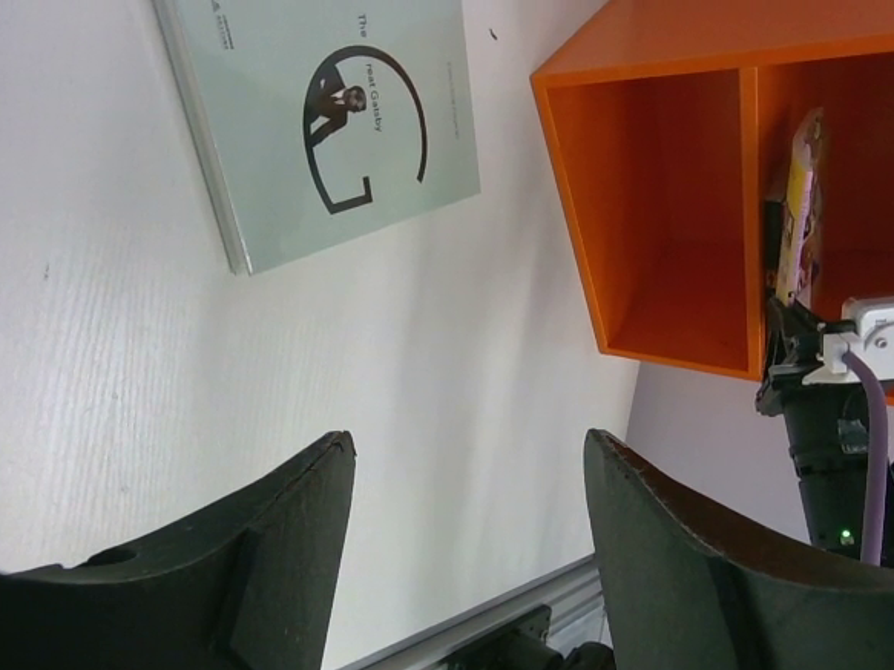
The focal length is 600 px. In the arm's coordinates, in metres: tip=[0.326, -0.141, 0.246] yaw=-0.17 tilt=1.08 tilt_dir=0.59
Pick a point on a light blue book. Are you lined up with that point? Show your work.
Light blue book: at (330, 108)
Where the gripper would land if lowered vertically: (88, 349)
Error right in the image ≈ 0.137 m
Error up in the image ≈ 0.125 m
Image right, in the arm's axes = (cos(yaw), sin(yaw)) = (cos(-0.17), sin(-0.17)) = (0.986, -0.169)
Image up, in the arm's axes = (-sin(yaw), cos(yaw)) = (0.169, 0.986)
Move = error right * image right + error up * image up = 0.137 * (0.986, -0.169) + 0.125 * (0.169, 0.986) = (0.156, 0.100) m
Goal = tip + move = (0.326, -0.141) + (0.156, 0.100) = (0.482, -0.041) m
Length of the move = sqrt(0.156^2 + 0.100^2) = 0.185 m
Lined up (within 0.02 m)? 0.185 >= 0.02, so no
